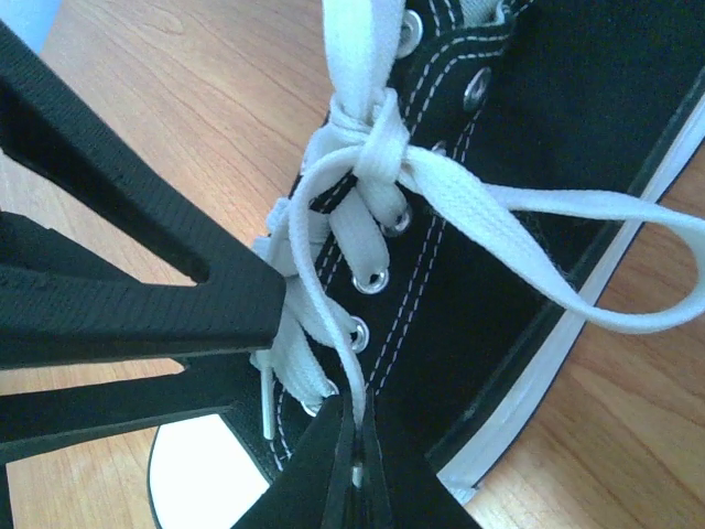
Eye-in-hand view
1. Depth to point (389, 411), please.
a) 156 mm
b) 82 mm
b)
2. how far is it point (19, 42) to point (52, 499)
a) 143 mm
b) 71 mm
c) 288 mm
c)
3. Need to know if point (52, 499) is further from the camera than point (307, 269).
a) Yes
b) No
a)
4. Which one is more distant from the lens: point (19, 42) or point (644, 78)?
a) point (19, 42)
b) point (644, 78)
b)
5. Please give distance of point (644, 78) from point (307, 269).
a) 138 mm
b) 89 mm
b)
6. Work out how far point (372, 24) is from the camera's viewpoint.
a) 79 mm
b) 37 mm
a)
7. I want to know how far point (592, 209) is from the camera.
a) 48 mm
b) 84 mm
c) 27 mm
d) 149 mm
b)
